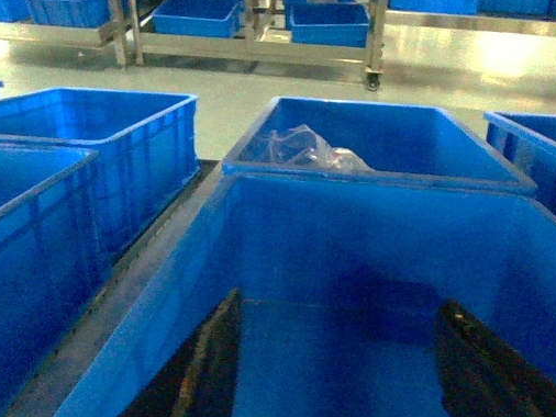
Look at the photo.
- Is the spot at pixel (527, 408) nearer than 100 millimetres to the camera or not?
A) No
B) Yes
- B)
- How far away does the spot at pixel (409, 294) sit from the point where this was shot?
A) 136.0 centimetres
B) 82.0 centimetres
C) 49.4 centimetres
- C)
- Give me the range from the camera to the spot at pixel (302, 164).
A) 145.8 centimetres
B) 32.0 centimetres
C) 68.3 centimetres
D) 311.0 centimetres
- C)
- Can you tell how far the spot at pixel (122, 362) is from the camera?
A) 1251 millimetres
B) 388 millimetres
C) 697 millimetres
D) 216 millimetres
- D)
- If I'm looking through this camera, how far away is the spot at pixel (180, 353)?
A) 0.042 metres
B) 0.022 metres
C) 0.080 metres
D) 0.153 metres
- C)
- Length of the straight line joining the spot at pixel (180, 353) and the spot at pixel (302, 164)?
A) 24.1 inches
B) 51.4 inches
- A)
